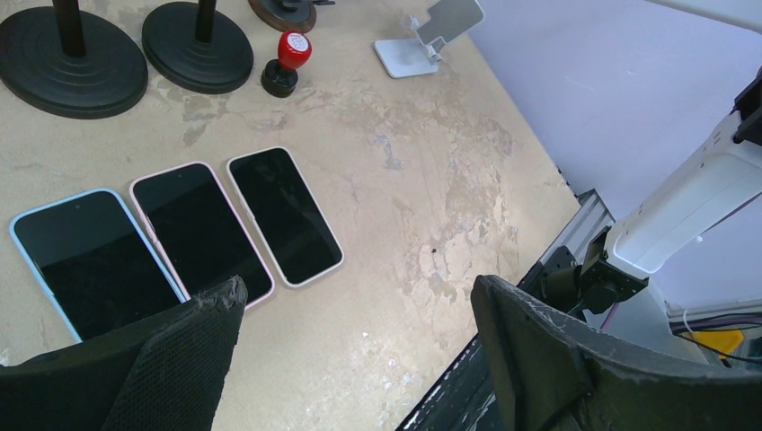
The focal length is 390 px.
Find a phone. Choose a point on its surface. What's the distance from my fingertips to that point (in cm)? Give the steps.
Where the fingertips would meet: pixel (366, 284), depth ≈ 14.8 cm
Phone: pixel (279, 201), depth ≈ 40.7 cm
Forward = object depth − fingertip depth = 40.7 − 14.8 = 25.9 cm
Right of the fingertips ≈ -10.6 cm
Down from the fingertips ≈ -4.4 cm
Total distance = √(forward² + right² + down²) = √(25.9² + (-10.6)² + (-4.4)²) = 28.3 cm
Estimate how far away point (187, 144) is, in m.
0.389
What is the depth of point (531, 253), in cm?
61.5
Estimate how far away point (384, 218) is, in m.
0.487
